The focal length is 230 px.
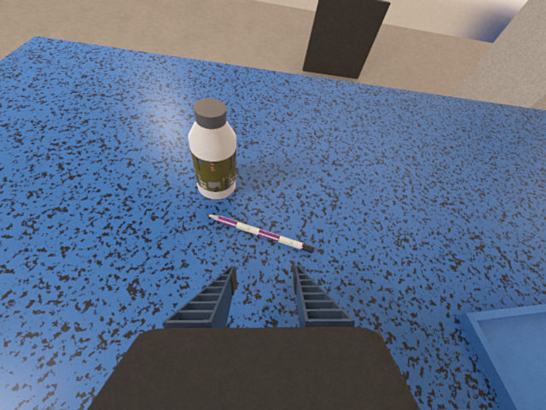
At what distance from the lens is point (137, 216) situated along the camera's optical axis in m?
0.267

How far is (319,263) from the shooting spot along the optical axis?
0.265 meters

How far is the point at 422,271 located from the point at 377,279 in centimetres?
6.3

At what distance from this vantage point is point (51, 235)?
0.241 meters

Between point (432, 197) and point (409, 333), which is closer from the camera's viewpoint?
point (409, 333)

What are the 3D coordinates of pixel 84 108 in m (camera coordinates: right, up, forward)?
(-0.289, 0.149, 0.356)

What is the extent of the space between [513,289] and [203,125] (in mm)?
403

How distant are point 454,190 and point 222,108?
0.372 m

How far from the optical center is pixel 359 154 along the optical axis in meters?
0.386

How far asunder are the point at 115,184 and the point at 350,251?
29.9cm

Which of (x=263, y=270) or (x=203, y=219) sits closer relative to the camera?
(x=263, y=270)

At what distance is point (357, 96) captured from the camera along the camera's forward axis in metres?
0.495

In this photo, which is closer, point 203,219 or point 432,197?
point 203,219

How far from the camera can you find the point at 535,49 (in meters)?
0.994

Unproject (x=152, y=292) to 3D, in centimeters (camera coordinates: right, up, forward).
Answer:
(-11.6, -8.4, 22.4)

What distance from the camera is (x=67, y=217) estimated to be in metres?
0.255

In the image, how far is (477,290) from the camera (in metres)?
0.274
